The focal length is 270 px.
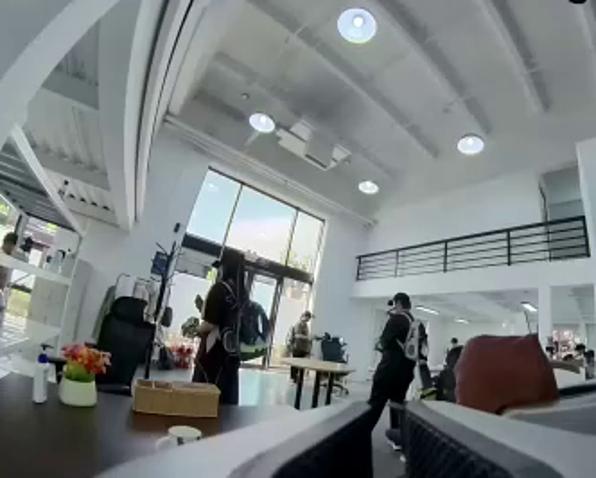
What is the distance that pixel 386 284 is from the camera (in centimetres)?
666.7

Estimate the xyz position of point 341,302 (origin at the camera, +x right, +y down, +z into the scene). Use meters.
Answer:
(1.173, 1.771, 7.319)

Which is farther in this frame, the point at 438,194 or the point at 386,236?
the point at 386,236

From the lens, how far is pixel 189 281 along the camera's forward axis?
6.360m

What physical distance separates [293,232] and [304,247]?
495 millimetres

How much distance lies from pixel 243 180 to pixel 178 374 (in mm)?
4750

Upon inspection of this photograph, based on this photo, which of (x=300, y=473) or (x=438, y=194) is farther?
(x=438, y=194)

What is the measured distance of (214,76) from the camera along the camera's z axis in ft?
19.392

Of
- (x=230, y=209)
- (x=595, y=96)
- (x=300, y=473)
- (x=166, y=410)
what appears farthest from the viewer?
(x=230, y=209)

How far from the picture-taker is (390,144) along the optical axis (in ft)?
20.209

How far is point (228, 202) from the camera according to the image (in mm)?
7120

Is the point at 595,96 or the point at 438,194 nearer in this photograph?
the point at 595,96

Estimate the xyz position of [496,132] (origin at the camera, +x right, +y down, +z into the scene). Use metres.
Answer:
(4.087, -2.471, 4.619)

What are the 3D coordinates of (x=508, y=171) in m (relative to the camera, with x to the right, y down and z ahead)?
(4.131, -1.501, 4.308)

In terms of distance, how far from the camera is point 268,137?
722.0 cm

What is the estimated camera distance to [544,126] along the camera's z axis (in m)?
3.674

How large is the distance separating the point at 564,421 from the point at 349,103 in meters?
6.320

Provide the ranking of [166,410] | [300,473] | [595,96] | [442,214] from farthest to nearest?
[442,214], [595,96], [166,410], [300,473]

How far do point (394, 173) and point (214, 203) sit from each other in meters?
4.759

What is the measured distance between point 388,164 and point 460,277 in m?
3.590

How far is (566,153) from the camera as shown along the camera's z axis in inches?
128.07

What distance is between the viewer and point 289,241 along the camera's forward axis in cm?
753.4

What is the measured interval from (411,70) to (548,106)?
9.083 feet
